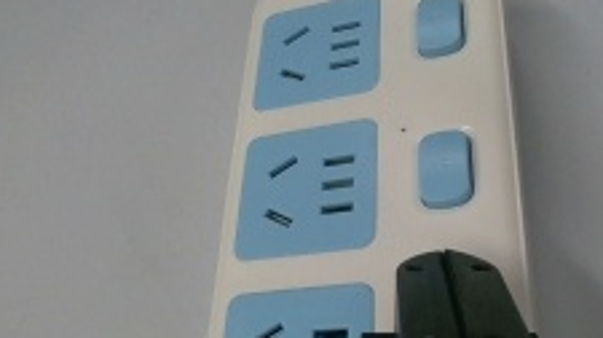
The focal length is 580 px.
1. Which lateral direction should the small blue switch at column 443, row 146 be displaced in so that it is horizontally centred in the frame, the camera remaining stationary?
Left
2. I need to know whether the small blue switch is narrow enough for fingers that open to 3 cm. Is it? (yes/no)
Yes
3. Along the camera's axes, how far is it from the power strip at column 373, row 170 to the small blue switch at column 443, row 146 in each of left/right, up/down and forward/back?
Right: 1.5 cm, up: 0.5 cm and back: 0.4 cm
